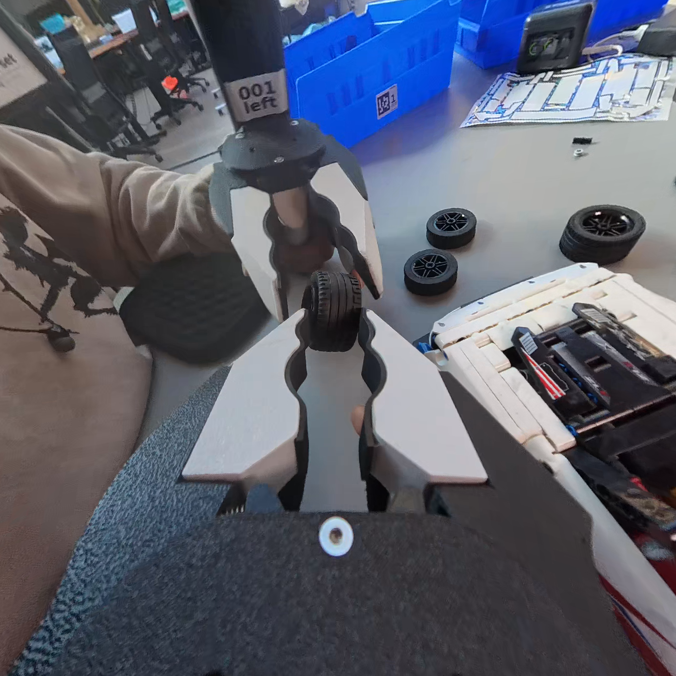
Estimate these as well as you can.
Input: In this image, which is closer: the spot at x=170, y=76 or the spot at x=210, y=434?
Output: spot at x=210, y=434
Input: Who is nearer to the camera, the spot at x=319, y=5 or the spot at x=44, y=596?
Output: spot at x=44, y=596
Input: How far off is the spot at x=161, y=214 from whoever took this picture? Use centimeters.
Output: 30.0
